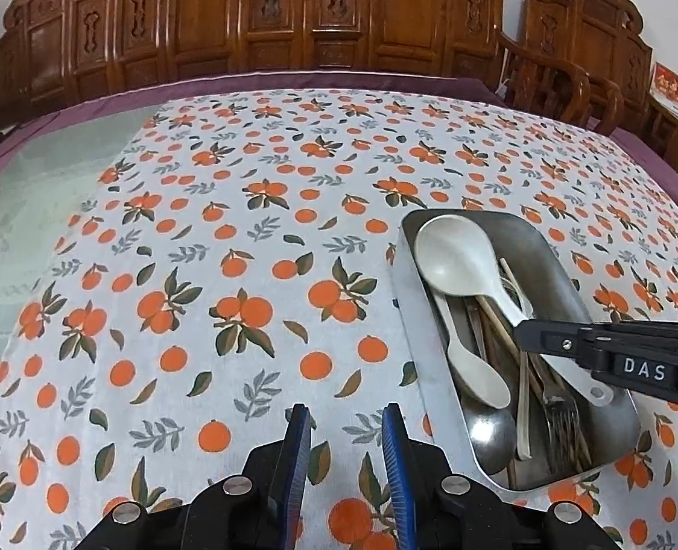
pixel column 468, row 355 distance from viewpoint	229 millimeters
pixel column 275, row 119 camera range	527 millimeters
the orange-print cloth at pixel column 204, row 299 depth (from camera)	277 millimeters
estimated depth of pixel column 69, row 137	548 millimeters
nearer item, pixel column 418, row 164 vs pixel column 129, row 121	pixel column 418, row 164
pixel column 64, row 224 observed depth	350 millimeters
